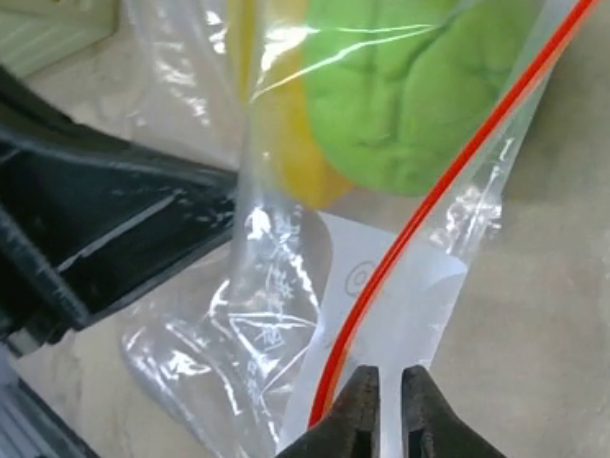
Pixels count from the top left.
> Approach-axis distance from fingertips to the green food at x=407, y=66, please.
8 centimeters
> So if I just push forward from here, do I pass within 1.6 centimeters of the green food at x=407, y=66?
no
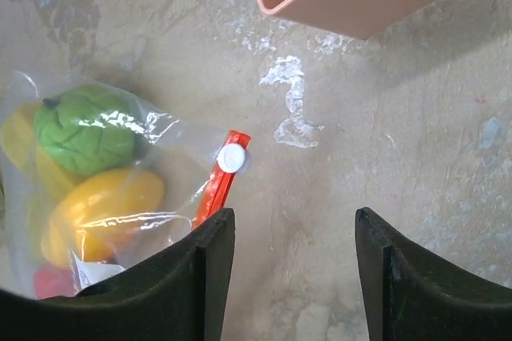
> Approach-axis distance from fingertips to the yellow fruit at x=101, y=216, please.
8 centimeters
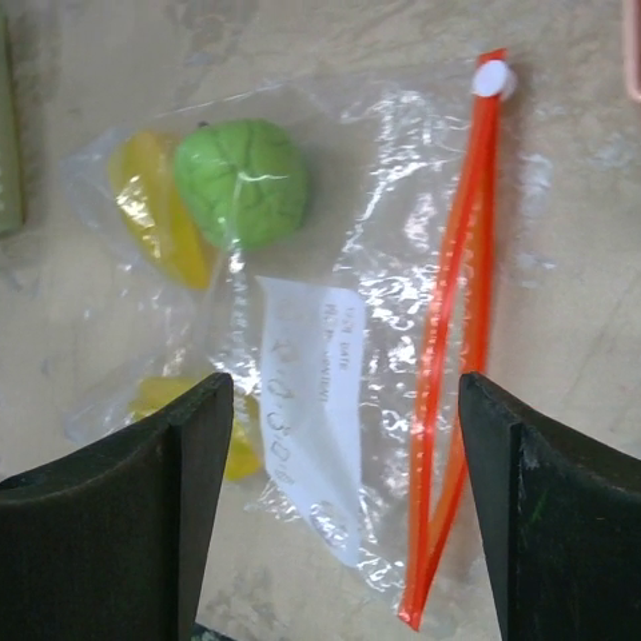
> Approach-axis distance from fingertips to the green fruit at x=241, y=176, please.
13 centimeters
